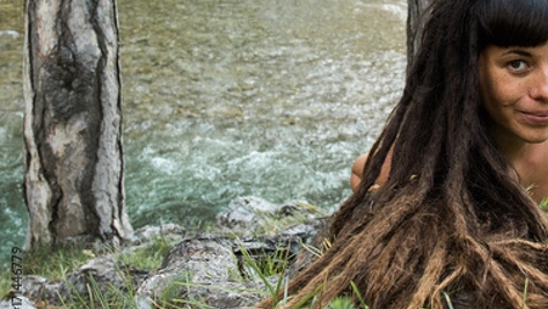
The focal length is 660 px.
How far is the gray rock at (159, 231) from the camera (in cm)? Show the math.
Endpoints: (133, 235), (184, 228)
True size ~ 35.8 cm
Size in the image = sqrt((184 - 133)**2 + (235 - 228)**2) = 51 px
Depth = focal length * true size / size in the image = 660 * 35.8 / 51 = 463.3 cm
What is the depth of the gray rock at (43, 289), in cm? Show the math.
Endpoints: (20, 281), (66, 294)
True size ~ 24.1 cm
Size in the image = sqrt((66 - 20)**2 + (294 - 281)**2) = 48 px
Depth = focal length * true size / size in the image = 660 * 24.1 / 48 = 331.4 cm
